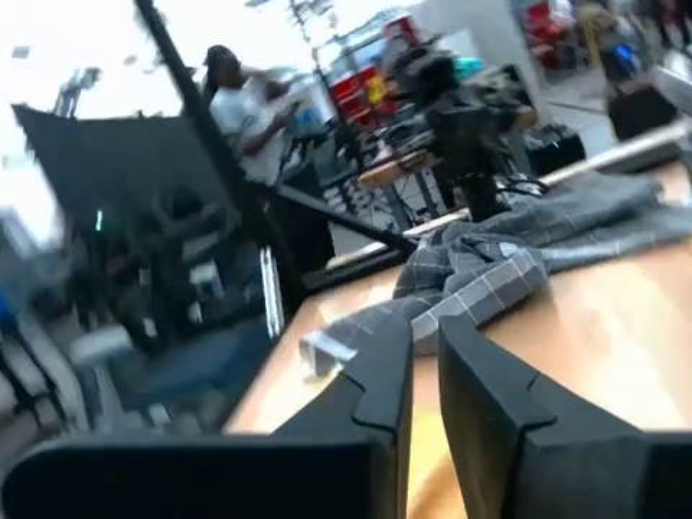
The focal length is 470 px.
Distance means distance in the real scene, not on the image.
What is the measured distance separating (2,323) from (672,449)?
3504mm

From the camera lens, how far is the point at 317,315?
0.71 meters

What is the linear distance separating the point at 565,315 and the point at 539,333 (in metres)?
0.03

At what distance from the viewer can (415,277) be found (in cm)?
58.2

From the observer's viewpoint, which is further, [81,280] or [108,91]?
[108,91]

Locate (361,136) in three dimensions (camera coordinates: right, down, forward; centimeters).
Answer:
(8.6, -67.1, 254.7)

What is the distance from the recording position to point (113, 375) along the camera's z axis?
144.0 cm

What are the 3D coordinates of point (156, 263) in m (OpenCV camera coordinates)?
(-0.308, 0.006, 0.786)

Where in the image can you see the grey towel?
(498,260)

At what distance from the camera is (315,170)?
2.25 metres

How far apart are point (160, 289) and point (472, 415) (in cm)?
78.4

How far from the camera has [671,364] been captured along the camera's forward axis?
0.31 meters

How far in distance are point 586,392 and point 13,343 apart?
3.35 m

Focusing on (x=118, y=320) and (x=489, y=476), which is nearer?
(x=489, y=476)

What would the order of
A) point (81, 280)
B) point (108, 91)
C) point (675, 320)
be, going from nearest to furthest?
point (675, 320)
point (81, 280)
point (108, 91)

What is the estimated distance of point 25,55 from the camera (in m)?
2.86

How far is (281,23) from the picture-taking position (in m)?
3.28

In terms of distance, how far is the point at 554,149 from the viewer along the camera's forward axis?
235.6 centimetres
